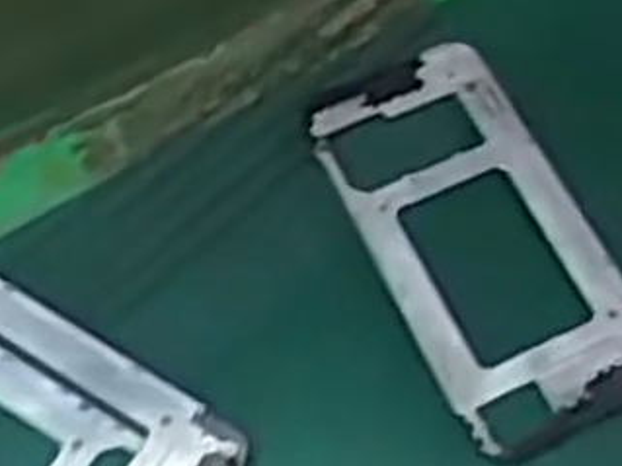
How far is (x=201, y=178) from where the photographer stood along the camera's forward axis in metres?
0.504

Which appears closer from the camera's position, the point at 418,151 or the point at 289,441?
the point at 289,441

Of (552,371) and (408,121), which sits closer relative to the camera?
(552,371)

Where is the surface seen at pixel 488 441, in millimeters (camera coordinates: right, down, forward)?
(59, 69, 447)

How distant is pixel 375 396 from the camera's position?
0.454 meters

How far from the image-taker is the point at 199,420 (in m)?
0.451

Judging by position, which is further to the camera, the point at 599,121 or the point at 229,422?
the point at 599,121

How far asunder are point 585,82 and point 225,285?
0.163 meters

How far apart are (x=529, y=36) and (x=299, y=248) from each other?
0.435 feet

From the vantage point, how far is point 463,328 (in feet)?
1.532

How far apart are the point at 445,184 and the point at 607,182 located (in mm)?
61

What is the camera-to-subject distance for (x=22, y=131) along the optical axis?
1.761 feet

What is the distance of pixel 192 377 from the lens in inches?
18.03

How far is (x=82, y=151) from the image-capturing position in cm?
52.0

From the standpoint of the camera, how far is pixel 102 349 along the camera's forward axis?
465 millimetres

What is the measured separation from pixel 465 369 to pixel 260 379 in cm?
6.9

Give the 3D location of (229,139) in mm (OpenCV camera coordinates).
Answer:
(-31, -36, 514)

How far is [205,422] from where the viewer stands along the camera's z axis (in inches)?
17.72

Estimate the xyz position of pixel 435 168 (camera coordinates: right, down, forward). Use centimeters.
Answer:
(4.6, -2.4, 49.8)

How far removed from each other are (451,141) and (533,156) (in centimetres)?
3.2

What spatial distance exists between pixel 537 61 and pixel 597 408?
146 millimetres
